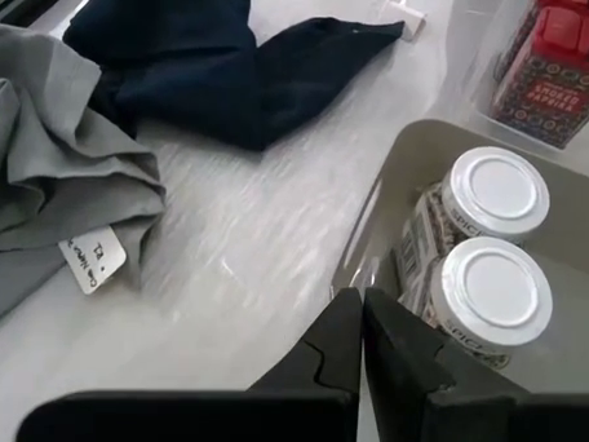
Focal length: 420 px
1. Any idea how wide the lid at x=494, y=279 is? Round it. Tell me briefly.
About 4 cm, judging by the image.
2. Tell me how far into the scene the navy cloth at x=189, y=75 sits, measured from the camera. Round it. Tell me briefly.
Depth: 29 cm.
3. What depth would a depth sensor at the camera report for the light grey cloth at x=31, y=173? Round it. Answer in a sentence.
Its depth is about 23 cm.
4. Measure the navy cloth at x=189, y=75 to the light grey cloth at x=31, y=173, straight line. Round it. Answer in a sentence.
That's roughly 12 cm.
